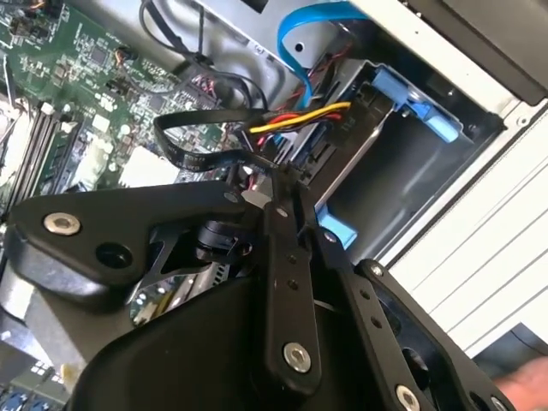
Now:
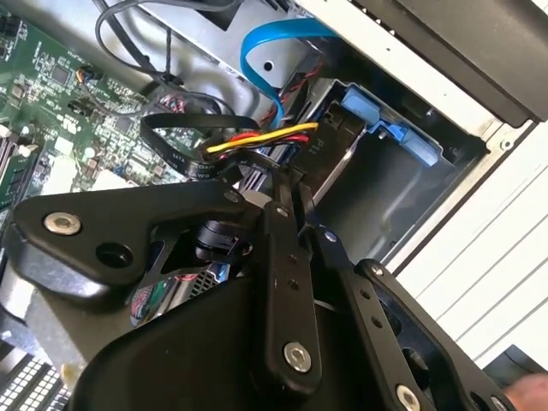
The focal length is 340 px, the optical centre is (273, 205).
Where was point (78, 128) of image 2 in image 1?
[114, 107]
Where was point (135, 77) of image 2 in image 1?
[168, 57]
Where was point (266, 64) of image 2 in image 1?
[297, 45]
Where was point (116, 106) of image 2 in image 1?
[150, 85]
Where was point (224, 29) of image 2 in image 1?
[259, 11]
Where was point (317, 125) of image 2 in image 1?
[349, 104]
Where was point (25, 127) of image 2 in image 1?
[66, 105]
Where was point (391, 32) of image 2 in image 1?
[418, 15]
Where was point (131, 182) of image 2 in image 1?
[163, 158]
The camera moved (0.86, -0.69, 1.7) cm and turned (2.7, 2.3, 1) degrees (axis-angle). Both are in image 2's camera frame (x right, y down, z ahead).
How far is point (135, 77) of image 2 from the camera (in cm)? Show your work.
Match in image 1: (168, 57)
Lens distortion: small
Corrected for the turn = (168, 57) rotated by (-2.7, -2.3, -1) degrees = (153, 76)
Disparity in x = 153 - 135 = 18 px
Pixels from centre = 153 - 273 = -120 px
Depth = (focal length * move right - pixels from centre * move ahead) / disparity = (340 * 0.86 - (-120) * 1.7) / 18 = (292.4 - (-204)) / 18 = 496.4 / 18 = 27.6 cm
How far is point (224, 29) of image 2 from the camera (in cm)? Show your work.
Match in image 1: (259, 11)
Lens distortion: small
Corrected for the turn = (259, 11) rotated by (-2.7, -2.3, -1) degrees = (243, 32)
Disparity in x = 243 - 224 = 19 px
Pixels from centre = 243 - 273 = -30 px
Depth = (focal length * move right - pixels from centre * move ahead) / disparity = (340 * 0.86 - (-30) * 1.7) / 19 = (292.4 - (-51)) / 19 = 343.4 / 19 = 18.1 cm
